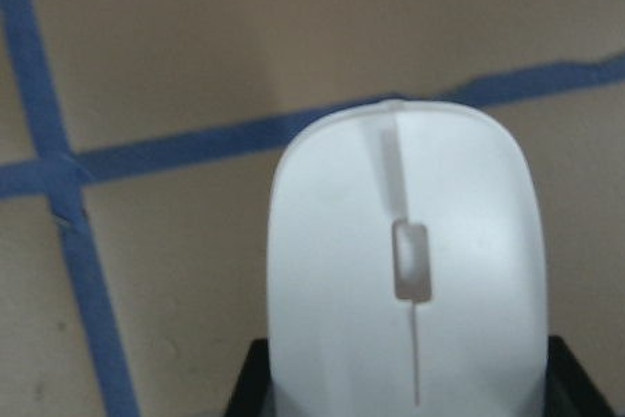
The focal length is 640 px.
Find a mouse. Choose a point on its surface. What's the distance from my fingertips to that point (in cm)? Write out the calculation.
Where the fingertips would meet: at (406, 373), depth ≈ 16.0 cm
Mouse: at (408, 327), depth ≈ 12.8 cm
Ahead = object depth − fingertip depth = 12.8 − 16.0 = -3.2 cm
Right of the fingertips ≈ -0.2 cm
Down from the fingertips ≈ -2.1 cm
Total distance = √(ahead² + right² + down²) = √((-3.2)² + (-0.2)² + (-2.1)²) = 3.8 cm
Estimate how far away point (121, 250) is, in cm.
19.4
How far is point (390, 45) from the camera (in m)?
0.20
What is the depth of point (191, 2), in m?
0.19
